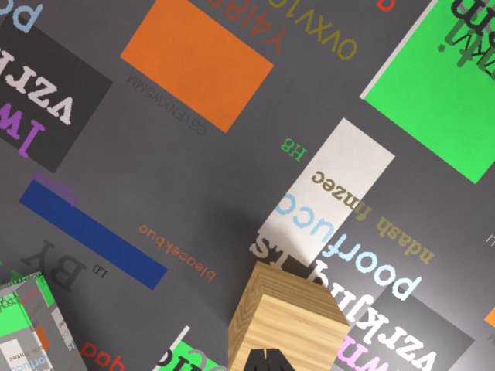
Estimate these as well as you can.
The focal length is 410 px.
**Question:** Left or right of the gripper: the cube located at column 286, row 321?
**Answer:** right

**Question:** My fingers need to get to the surface at column 341, row 43. Left or right, up or down, forward or back, by how much each (inches)? Just the number. Positive means right and up and forward.
**Answer:** [1.6, 4.8, 2.7]

**Question:** To aim at the surface at column 475, row 225, where should the TCP go, across and up or down (inches)? Just the number. Count right and up as positive.
**Answer:** [4.4, 1.3]

**Question:** what's the forward distance to the cube located at column 286, row 321 from the fingertips along the tool axis
I need it in inches. Just the number.
**Answer:** 1.1

**Question:** How far must you still advance to be level with the surface at column 475, row 225 (inches)? Just the number.
**Answer:** 2.7

